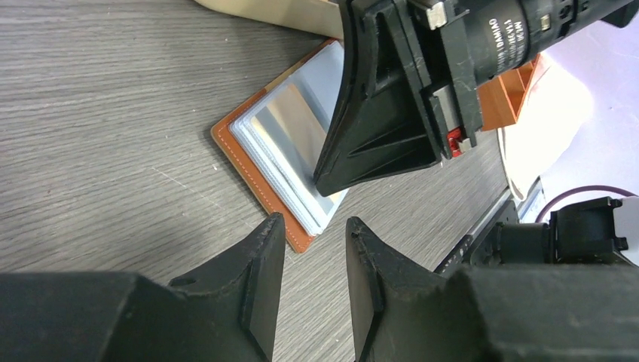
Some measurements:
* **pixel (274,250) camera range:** 11.3 centimeters
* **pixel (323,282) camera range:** 24.0 centimeters
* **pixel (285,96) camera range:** 22.0 centimeters
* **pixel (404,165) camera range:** 20.2 centimeters
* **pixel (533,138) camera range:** 55.3 centimeters
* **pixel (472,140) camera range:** 17.6 centimeters
